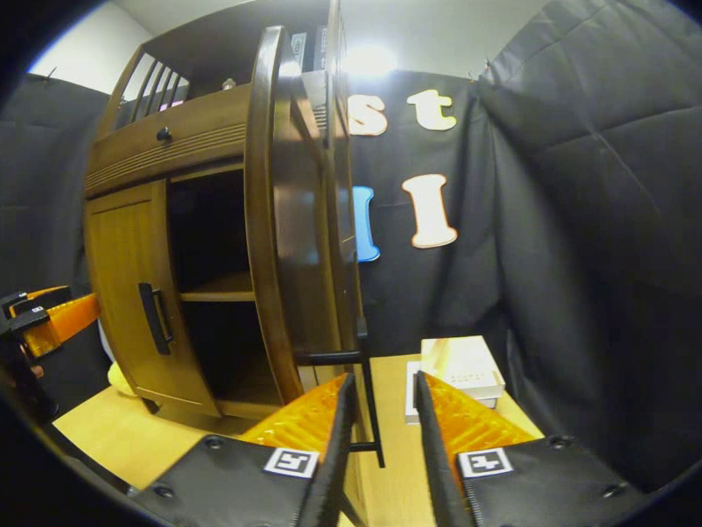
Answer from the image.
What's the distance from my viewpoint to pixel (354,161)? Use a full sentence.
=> Measured from the camera, pixel (354,161) is 1051 mm away.
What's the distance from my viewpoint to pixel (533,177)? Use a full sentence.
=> Measured from the camera, pixel (533,177) is 713 mm away.
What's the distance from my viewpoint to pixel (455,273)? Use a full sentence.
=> Measured from the camera, pixel (455,273) is 1045 mm away.
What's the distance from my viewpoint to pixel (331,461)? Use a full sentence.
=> Measured from the camera, pixel (331,461) is 65 mm away.
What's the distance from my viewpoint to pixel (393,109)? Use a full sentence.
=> Measured from the camera, pixel (393,109) is 1064 mm away.
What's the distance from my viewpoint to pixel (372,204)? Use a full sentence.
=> Measured from the camera, pixel (372,204) is 1045 mm away.
